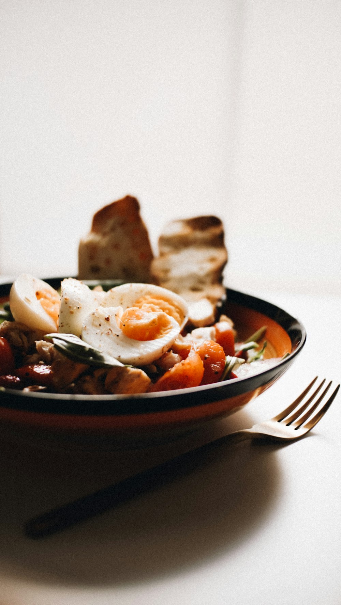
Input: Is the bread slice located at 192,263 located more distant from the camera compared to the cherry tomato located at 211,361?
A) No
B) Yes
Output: B
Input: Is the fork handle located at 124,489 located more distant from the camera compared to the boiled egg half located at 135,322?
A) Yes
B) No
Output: B
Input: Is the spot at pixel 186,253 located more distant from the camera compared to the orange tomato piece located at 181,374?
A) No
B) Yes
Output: B
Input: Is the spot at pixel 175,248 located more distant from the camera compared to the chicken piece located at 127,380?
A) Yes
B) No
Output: A
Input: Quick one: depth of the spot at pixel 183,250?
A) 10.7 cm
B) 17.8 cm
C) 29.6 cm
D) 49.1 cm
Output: D
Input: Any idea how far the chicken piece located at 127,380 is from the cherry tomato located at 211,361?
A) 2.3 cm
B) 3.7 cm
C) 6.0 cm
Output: C
